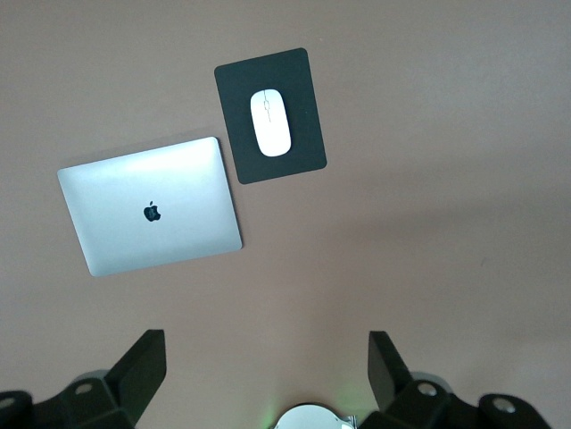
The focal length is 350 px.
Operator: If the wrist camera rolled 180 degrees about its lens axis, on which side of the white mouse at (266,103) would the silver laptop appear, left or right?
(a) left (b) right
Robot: (b)
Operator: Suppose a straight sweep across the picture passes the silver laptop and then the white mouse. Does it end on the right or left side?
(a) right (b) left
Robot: (a)
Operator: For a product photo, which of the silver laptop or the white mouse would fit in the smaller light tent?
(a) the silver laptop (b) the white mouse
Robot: (b)
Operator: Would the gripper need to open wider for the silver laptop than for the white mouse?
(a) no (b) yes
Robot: (b)
